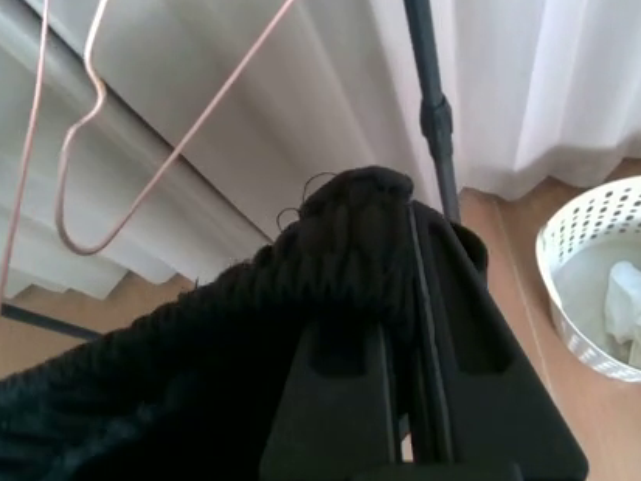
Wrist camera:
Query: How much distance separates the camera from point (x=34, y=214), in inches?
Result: 41.6 in
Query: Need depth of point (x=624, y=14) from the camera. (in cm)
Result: 74.2 cm
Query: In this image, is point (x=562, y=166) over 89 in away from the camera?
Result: no
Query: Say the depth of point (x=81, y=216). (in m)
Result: 1.046 m
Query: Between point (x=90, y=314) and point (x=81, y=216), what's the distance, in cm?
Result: 62.0 cm
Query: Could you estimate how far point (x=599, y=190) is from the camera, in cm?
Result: 93.7 cm
